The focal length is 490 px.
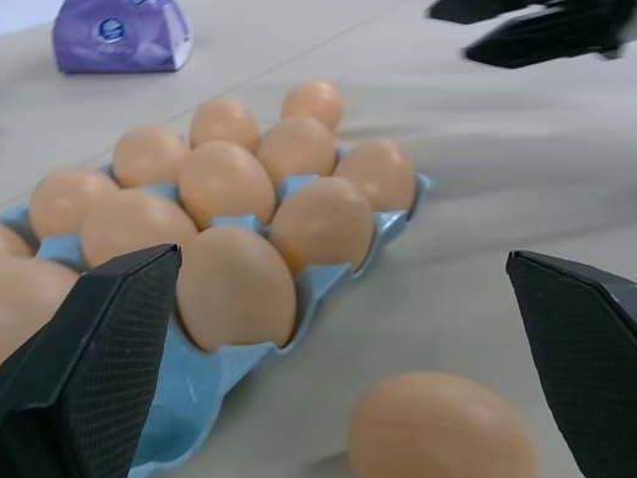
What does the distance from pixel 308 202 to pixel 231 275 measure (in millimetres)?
50

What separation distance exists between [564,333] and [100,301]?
7.4 centimetres

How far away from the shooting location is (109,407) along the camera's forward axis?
0.067 m

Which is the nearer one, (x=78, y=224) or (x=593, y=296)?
(x=593, y=296)

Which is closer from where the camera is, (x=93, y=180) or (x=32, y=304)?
(x=32, y=304)

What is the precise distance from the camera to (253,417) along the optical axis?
166 millimetres

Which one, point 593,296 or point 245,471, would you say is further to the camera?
point 245,471

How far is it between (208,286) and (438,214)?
148mm

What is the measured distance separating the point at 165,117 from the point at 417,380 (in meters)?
0.320

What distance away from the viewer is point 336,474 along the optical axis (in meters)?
0.146

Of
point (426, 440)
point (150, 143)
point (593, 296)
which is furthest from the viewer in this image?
point (150, 143)

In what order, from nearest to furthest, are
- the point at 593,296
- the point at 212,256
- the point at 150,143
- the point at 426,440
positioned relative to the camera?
the point at 593,296
the point at 426,440
the point at 212,256
the point at 150,143

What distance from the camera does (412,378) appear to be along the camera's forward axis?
13.8cm

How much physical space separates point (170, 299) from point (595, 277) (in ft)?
0.249

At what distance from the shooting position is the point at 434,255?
0.773ft

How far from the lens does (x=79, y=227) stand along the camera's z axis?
0.632ft

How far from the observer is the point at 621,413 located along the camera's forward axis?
2.69 inches

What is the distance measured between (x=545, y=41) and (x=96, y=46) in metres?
0.390

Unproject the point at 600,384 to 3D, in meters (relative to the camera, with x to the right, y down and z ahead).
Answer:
(0.042, 0.022, 0.072)

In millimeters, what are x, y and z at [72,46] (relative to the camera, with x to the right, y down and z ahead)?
(-232, -182, 449)

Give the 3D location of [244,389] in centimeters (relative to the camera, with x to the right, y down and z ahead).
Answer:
(-2.7, 5.5, 17.6)

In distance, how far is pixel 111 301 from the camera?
6.9cm

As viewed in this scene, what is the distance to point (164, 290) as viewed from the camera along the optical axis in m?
0.091
